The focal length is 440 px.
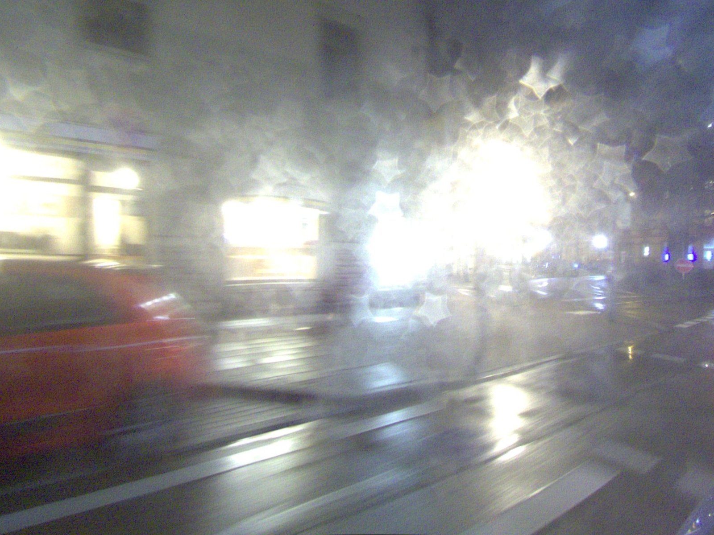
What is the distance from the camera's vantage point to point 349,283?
38.0 ft

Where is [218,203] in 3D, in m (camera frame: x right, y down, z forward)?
(-3.03, -1.35, 9.86)

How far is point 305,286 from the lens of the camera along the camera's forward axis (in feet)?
35.7

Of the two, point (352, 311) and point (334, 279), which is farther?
point (334, 279)

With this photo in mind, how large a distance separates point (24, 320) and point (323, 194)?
743 centimetres

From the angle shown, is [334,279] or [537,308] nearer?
[334,279]

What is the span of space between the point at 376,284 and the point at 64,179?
7.22 meters

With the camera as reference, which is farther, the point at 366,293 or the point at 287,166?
the point at 366,293

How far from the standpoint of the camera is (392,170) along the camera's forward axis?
483 inches

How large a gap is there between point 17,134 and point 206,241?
3.63 m

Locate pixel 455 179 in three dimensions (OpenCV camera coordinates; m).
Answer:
(7.98, -6.81, 35.46)

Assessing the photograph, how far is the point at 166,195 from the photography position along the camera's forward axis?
9322mm

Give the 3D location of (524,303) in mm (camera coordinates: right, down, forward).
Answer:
(5217, 1075, 13640)

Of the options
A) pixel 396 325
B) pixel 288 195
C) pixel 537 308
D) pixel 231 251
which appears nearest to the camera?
pixel 396 325

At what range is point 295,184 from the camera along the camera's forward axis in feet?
31.7

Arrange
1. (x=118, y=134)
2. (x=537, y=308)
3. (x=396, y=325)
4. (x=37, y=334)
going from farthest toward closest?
1. (x=537, y=308)
2. (x=396, y=325)
3. (x=118, y=134)
4. (x=37, y=334)

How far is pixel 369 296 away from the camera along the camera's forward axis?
11.9 metres

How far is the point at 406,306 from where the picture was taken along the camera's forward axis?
11472mm

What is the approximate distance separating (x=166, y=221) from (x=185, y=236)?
0.47m

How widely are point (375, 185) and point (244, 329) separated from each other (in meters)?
5.65

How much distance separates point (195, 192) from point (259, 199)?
1.44 m

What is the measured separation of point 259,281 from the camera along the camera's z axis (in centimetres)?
1055

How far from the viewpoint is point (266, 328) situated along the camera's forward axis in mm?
8230
